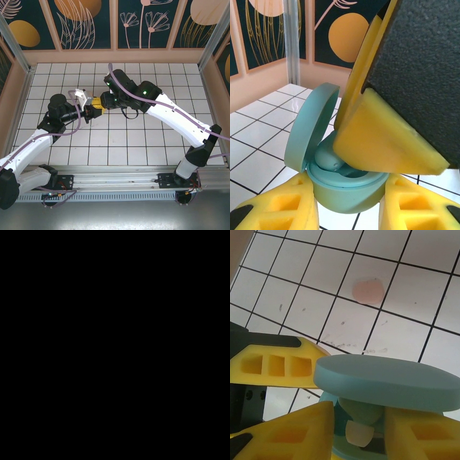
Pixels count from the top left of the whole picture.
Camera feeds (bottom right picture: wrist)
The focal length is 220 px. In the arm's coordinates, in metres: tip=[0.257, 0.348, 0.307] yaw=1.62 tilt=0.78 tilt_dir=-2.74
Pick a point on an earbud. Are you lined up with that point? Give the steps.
Earbud: pixel (365, 411)
Spot straight below the gripper: (359, 411)
Error right in the image ≈ 0.005 m
Error up in the image ≈ 0.001 m
Image right, in the arm's axes = (cos(yaw), sin(yaw)) = (cos(1.62), sin(1.62)) = (-0.049, 0.999)
Image up, in the arm's axes = (-sin(yaw), cos(yaw)) = (-0.999, -0.049)
Move = error right × image right + error up × image up = 0.005 × (-0.049, 0.999) + 0.001 × (-0.999, -0.049) = (-0.001, 0.005) m
New position = tip + move = (0.257, 0.348) + (-0.001, 0.005) = (0.256, 0.353) m
Length of the move = √((-0.001)² + 0.005²) = 0.005 m
Lined up (within 0.02 m)? 0.005 < 0.02, so yes
